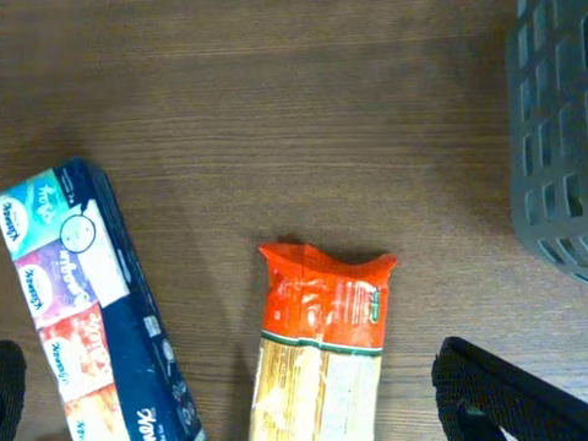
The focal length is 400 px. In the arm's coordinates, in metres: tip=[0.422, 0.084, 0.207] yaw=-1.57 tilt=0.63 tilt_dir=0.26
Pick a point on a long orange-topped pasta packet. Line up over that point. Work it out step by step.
Long orange-topped pasta packet: at (326, 314)
Where the gripper would land: (286, 309)
Offset right in the image ≈ 0.026 m
Offset up in the image ≈ -0.003 m
Image right, in the arm's axes = (cos(yaw), sin(yaw)) = (cos(-1.57), sin(-1.57)) = (0.001, -1.000)
Image up, in the arm's axes = (-sin(yaw), cos(yaw)) = (1.000, 0.001)
Move = offset right × image right + offset up × image up = 0.026 × (0.001, -1.000) + (-0.003) × (1.000, 0.001) = (-0.003, -0.026) m
Target = tip + move = (0.422, 0.084) + (-0.003, -0.026) = (0.419, 0.058) m
Distance to move = √((-0.003)² + (-0.026)²) = 0.026 m
Already lined up (within 0.02 m)? 0.026 ≥ 0.02, so no
